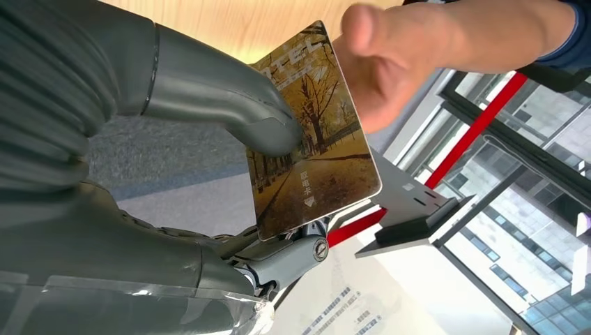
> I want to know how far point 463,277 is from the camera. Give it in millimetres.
3498mm
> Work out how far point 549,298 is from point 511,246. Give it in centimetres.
59.7cm
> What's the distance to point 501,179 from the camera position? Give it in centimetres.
328.2cm
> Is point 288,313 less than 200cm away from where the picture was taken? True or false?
False
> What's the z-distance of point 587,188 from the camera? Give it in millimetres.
2558mm
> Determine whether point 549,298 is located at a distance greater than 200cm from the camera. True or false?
True
